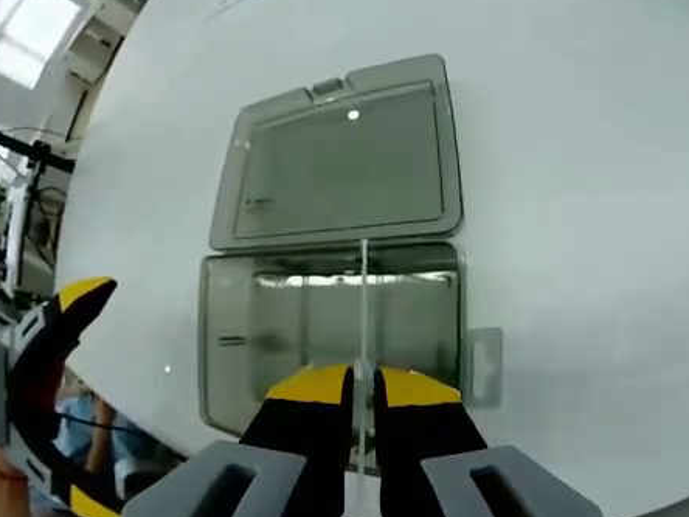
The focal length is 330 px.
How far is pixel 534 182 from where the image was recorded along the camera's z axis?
162 millimetres

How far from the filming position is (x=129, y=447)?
2.353 feet

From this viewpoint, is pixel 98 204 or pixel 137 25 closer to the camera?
pixel 98 204

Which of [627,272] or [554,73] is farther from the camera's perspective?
[554,73]

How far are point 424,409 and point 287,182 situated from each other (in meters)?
0.17

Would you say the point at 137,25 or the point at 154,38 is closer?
the point at 154,38

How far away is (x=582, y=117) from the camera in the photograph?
5.85 inches

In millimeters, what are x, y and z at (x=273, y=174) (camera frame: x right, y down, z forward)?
(-48, -56, 213)

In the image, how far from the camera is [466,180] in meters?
0.18

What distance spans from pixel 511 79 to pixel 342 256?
15.9 cm

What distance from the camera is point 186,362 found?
0.27 metres

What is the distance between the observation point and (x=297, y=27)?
10.62 inches

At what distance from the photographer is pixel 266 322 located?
0.23 m

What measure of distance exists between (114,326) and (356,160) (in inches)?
14.58

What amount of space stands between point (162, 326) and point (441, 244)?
0.919ft

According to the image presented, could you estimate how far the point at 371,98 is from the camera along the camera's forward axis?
19.2 centimetres

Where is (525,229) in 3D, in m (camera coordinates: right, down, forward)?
(0.100, -0.014, 0.162)
